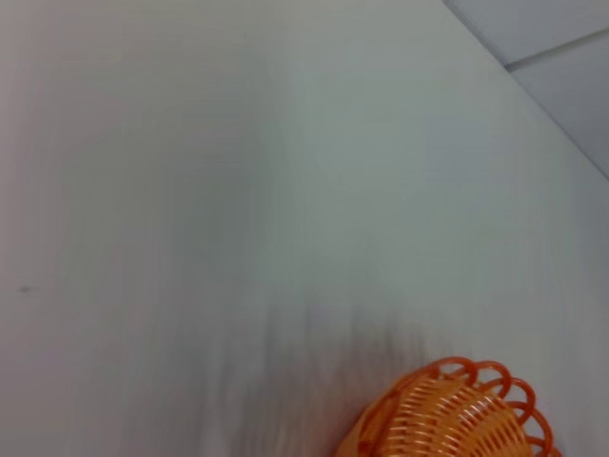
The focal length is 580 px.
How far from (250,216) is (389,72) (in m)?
0.14

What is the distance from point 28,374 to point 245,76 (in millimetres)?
134

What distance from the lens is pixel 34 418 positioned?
145 millimetres

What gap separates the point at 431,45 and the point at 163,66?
21.6 centimetres

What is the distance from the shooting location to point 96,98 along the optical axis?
17.5cm

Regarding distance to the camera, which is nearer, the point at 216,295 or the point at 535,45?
the point at 216,295

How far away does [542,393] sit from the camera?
39.2cm

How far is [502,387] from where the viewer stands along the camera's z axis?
0.27 meters

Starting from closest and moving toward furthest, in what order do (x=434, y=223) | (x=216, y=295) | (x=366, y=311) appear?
1. (x=216, y=295)
2. (x=366, y=311)
3. (x=434, y=223)

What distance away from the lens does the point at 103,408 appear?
0.16 m

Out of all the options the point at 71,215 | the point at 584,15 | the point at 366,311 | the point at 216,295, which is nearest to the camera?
the point at 71,215

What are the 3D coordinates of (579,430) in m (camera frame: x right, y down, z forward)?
(0.208, 0.148, 0.433)

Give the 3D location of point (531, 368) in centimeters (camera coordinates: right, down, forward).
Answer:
(15.4, 9.1, 38.5)

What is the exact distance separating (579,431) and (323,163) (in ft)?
1.05

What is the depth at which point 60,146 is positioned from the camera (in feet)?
0.54

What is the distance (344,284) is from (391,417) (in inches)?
2.54

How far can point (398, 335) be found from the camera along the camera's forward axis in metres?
0.27

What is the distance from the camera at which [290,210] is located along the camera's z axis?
0.23 m

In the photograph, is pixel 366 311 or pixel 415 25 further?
pixel 415 25

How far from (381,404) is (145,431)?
0.09 m

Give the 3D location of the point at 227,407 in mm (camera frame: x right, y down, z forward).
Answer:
(-23, 57, 189)

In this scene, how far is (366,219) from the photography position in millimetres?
270

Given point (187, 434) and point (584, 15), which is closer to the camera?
point (187, 434)
